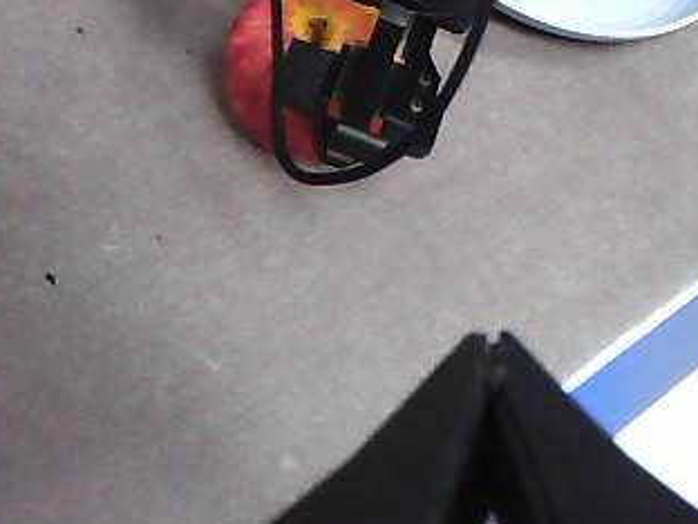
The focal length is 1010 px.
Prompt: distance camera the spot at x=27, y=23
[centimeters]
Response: 46.5 cm

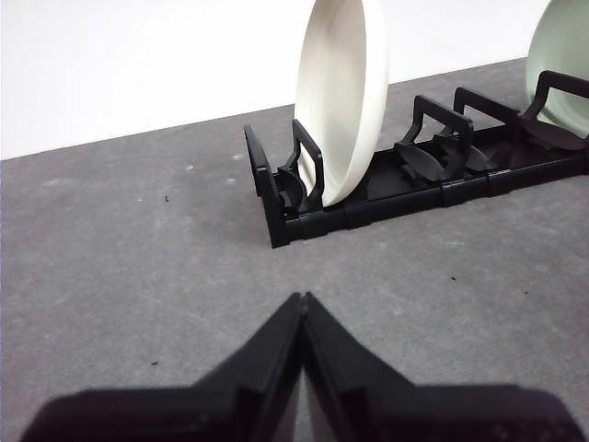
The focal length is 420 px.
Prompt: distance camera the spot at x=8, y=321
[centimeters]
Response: 32.4 cm

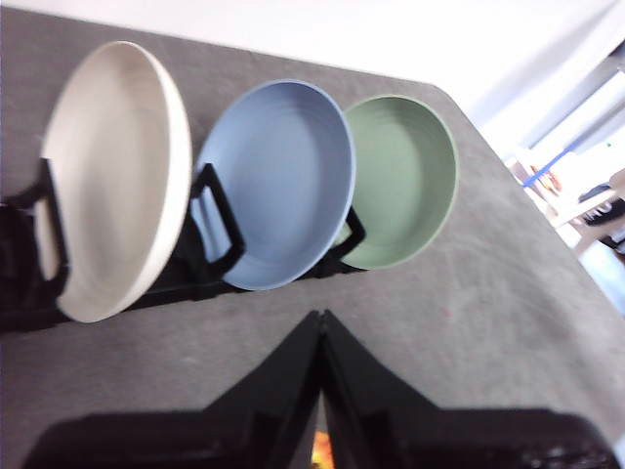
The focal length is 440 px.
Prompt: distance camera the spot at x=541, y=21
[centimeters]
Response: 100.6 cm

